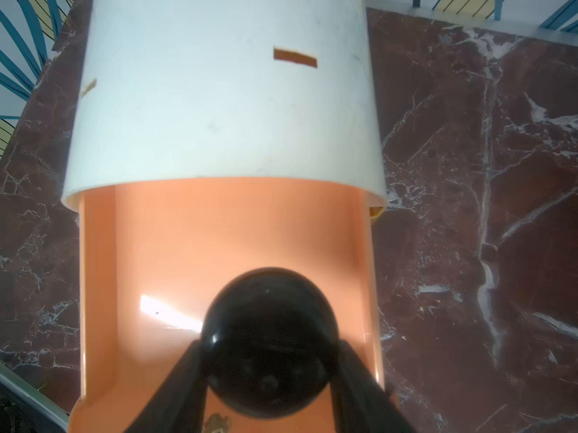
Prompt: Order the point at (496, 48) and the point at (224, 82) by distance to the camera: which is closest?
Response: The point at (224, 82).

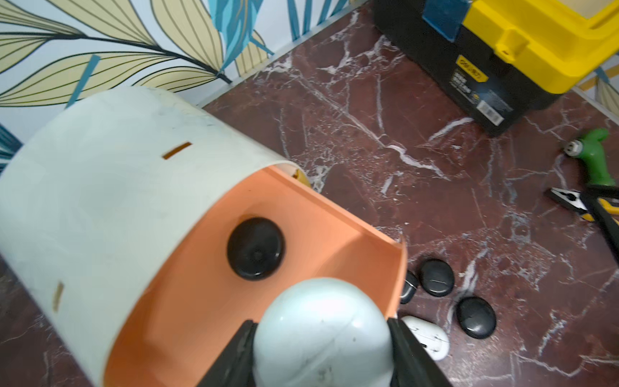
Prompt: Order the point at (98, 350) and the point at (330, 356) by distance to the camera: which is closest?
Response: The point at (330, 356).

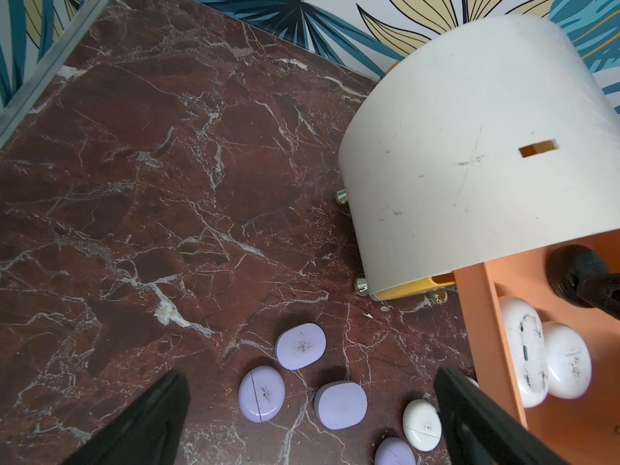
Prompt: Order the point at (56, 205) and the point at (340, 122) by distance to the camera: which is closest?
Response: The point at (56, 205).

